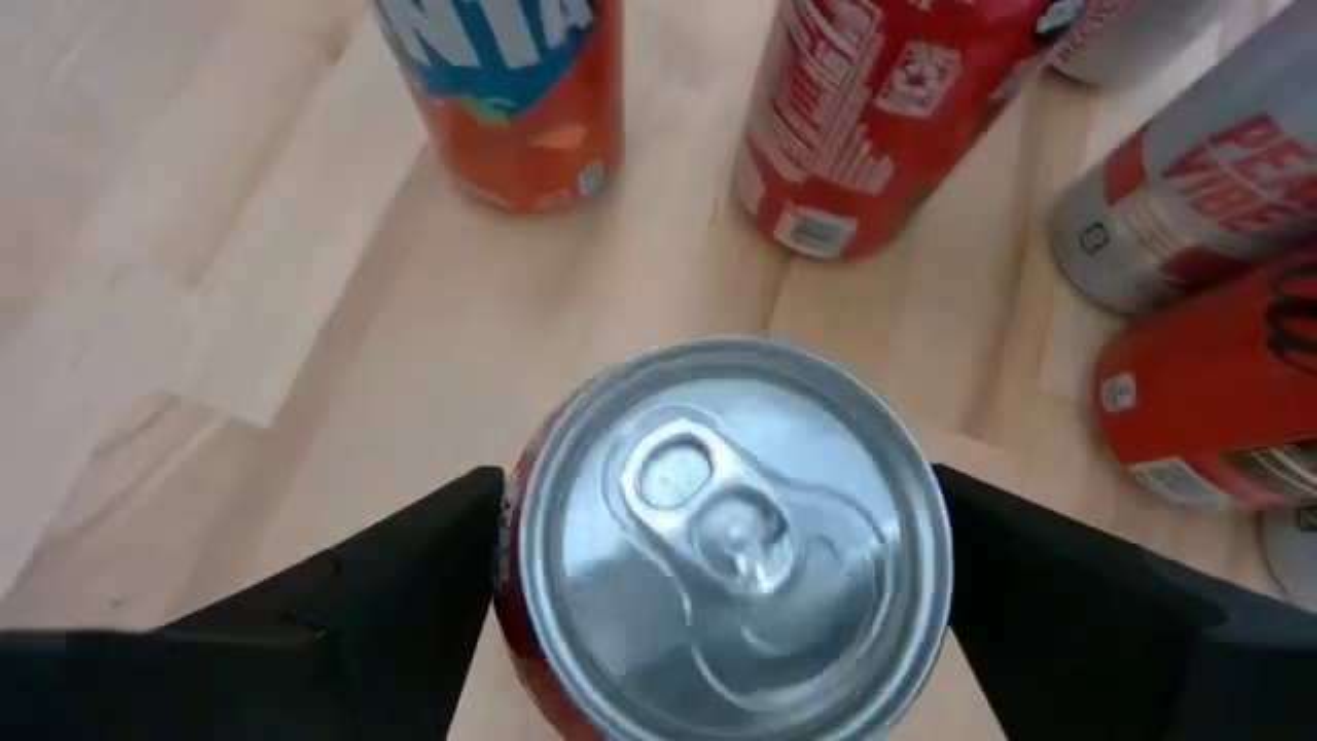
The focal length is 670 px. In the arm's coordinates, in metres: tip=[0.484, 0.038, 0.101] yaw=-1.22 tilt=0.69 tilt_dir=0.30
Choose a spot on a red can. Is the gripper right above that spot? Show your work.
Red can: pixel (733, 538)
Spot straight below the gripper: (717, 490)
Error right in the image ≈ -0.002 m
Error up in the image ≈ -0.010 m
Image right, in the arm's axes = (cos(yaw), sin(yaw)) = (cos(-1.22), sin(-1.22)) = (0.344, -0.939)
Image up, in the arm's axes = (-sin(yaw), cos(yaw)) = (0.939, 0.344)
Move = error right · image right + error up · image up = -0.002 · (0.344, -0.939) + (-0.010) · (0.939, 0.344) = (-0.010, -0.002) m
New position = tip + move = (0.484, 0.038) + (-0.010, -0.002) = (0.474, 0.036) m
Distance to move = √((-0.010)² + (-0.002)²) = 0.010 m
Lined up (within 0.02 m)? 0.010 < 0.02, so yes
